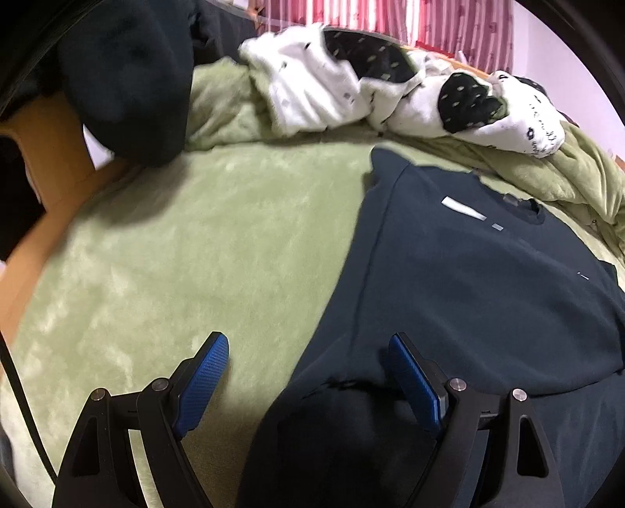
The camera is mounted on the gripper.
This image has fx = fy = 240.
[request] Which is closer to where the photo was taken from, the point at (195,150) or the point at (236,439)?
[reply] point at (236,439)
[request] How far do you reckon the point at (391,97) is from the point at (195,150)? In cm, please. Roughly is fine.
[reply] 35
[request] What depth does the camera see the point at (366,121) at? In cm, please. Roughly is fine.
[reply] 39
[request] Where along the depth axis is the point at (301,81), counting from the camera? In cm, please. Roughly is fine.
[reply] 29
[request] Identify the one closer to the camera: the point at (222,140) or the point at (140,104).
[reply] point at (140,104)
[request] What depth does the camera see the point at (391,97) at? In cm, please. Roughly is fine.
[reply] 29
[request] What distance is there between the point at (366,121) and the point at (222,140)? In cm, please. Roughly is fine.
[reply] 27
